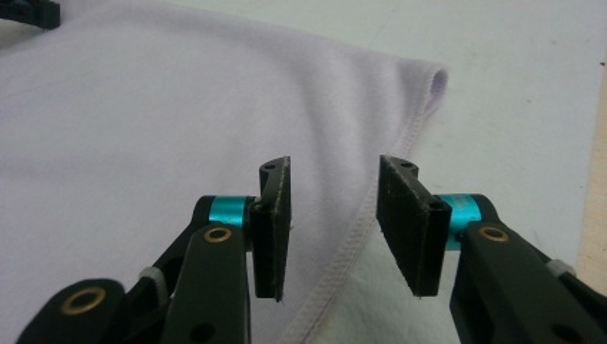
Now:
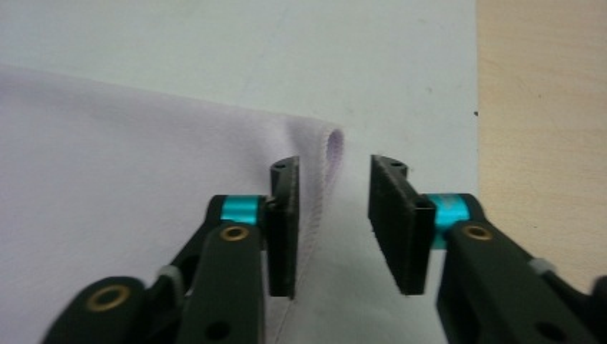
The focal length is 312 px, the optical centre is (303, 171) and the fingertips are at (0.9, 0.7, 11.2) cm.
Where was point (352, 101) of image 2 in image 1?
[475, 47]
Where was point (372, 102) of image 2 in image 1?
[495, 50]
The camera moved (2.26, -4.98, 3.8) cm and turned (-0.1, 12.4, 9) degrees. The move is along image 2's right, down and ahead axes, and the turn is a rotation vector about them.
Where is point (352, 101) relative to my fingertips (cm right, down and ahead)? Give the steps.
Same point in image 1: (475, 47)
Lens distortion: small
Corrected for the turn = (475, 47) rotated by (0.1, -12.4, -9) degrees = (376, 38)
Shift in y = 38 - 101 = -63 px
Pixels from centre = 38 - 171 = -133 px
Depth = (focal length · move down - pixels from centre · move ahead) / shift = (312 · (-4.98) - (-133) · 3.8) / (-63) = (-1553.76 - (-505.4)) / (-63) = -1048.36 / (-63) = 16.6 cm
Right of the camera = (x - centre x) · depth / focal length = (352 - 303) · 16.6 / 312 = 2.6 cm
Down from the camera = (y - centre y) · depth / focal length = (101 - 171) · 16.6 / 312 = -3.7 cm
From the fingertips = (right, down, depth) - fingertips = (2.6, -3.7, 16.6) - (0.9, 0.7, 11.2) = (1.7, -4.4, 5.4) cm
If I closed now, would that point be between the fingertips? no
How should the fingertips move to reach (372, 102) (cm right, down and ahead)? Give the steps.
Same point in image 1: (495, 50)
Lens distortion: small
Corrected for the turn = (495, 50) rotated by (0.1, -12.4, -9) degrees = (394, 40)
Shift in y = 40 - 102 = -62 px
Pixels from centre = 40 - 171 = -131 px
Depth = (focal length · move down - pixels from centre · move ahead) / shift = (312 · (-4.98) - (-131) · 3.8) / (-62) = (-1553.76 - (-497.8)) / (-62) = -1055.96 / (-62) = 17.0 cm
Right of the camera = (x - centre x) · depth / focal length = (372 - 303) · 17.0 / 312 = 3.8 cm
Down from the camera = (y - centre y) · depth / focal length = (102 - 171) · 17.0 / 312 = -3.8 cm
From the fingertips = (right, down, depth) - fingertips = (3.8, -3.8, 17.0) - (0.9, 0.7, 11.2) = (2.9, -4.5, 5.8) cm
If I closed now, would that point be between the fingertips? no
